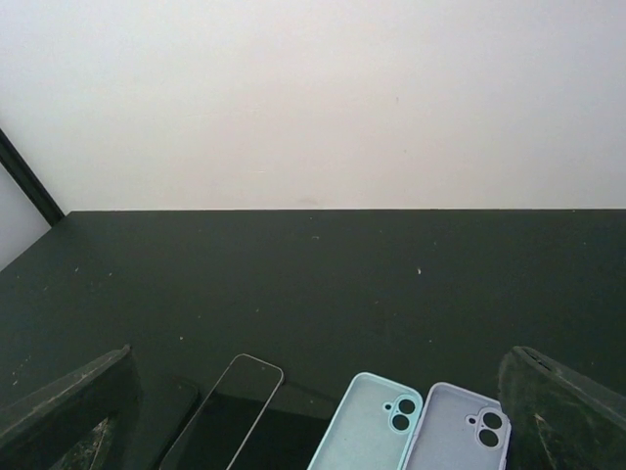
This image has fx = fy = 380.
Distance and direction, both horizontal and vertical, from the gripper's aim to the phone case @ (364, 440)? Round it. Answer: 5 cm right / 26 cm down
Still short of the phone case @ (364, 440) after the jaws advance 8 cm straight ahead? Reply YES or NO. Answer: YES
